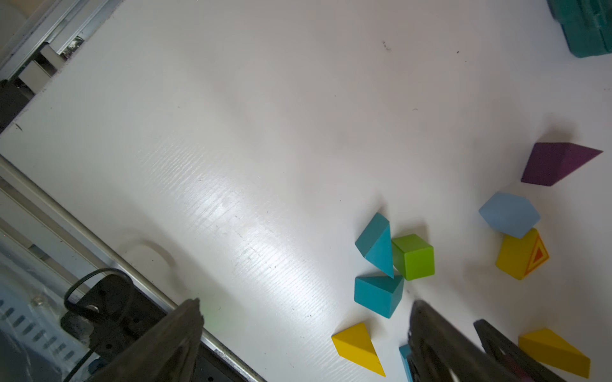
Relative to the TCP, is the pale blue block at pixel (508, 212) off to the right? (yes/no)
Yes
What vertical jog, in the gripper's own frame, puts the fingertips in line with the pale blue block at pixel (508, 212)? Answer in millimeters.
Move the gripper 25 mm down.
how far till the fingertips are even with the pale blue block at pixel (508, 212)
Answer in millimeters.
Still 116 mm.
